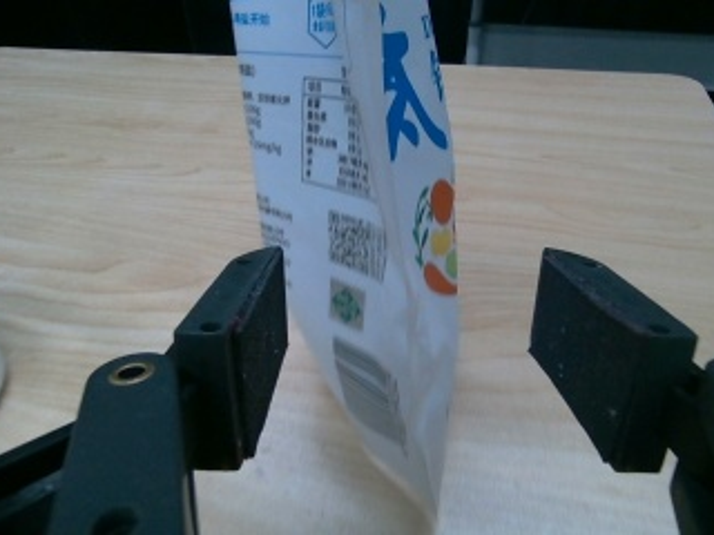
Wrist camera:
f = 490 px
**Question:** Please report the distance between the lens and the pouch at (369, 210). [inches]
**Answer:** 3.9 inches

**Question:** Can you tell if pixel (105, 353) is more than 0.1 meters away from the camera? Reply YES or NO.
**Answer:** YES

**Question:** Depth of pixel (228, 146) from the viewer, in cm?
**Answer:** 35.3 centimeters

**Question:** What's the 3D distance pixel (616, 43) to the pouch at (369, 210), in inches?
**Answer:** 61.6 inches

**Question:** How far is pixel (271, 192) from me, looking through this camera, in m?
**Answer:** 0.133 meters

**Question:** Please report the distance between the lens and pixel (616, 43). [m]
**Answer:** 1.334 meters

